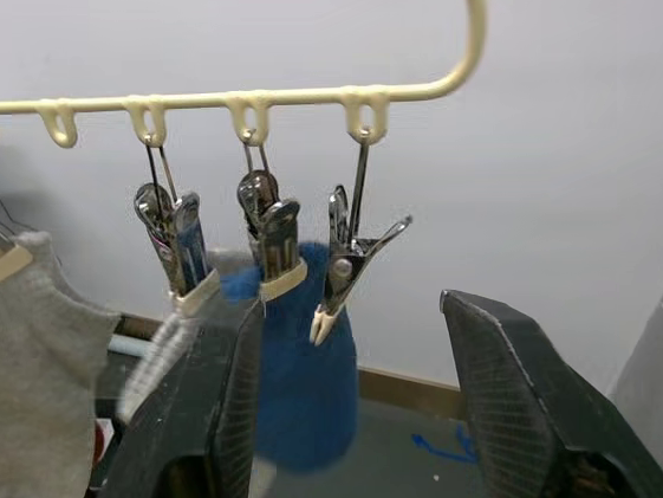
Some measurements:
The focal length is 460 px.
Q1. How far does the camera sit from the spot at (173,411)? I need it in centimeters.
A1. The spot at (173,411) lies at roughly 6.4 cm from the camera.

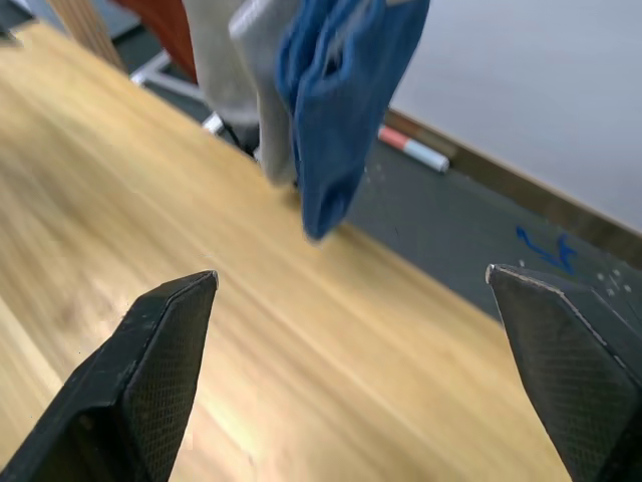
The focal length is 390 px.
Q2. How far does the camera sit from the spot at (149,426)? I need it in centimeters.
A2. The spot at (149,426) lies at roughly 6.4 cm from the camera.

